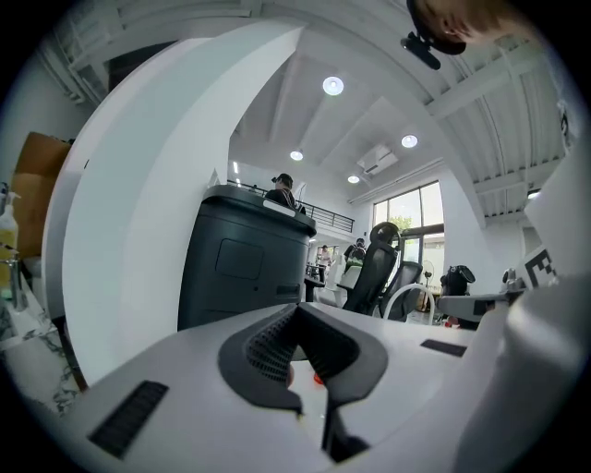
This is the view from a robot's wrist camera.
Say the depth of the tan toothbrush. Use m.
Not visible

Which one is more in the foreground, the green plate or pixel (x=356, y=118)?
Not found

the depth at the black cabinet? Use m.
0.47m

